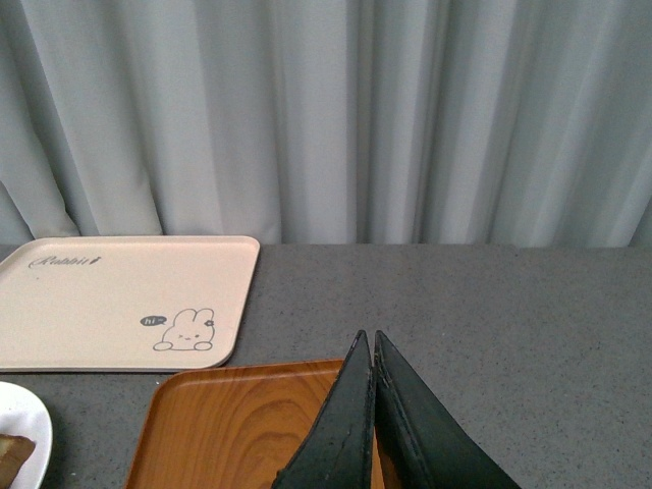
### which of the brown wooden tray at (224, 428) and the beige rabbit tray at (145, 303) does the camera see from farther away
beige rabbit tray

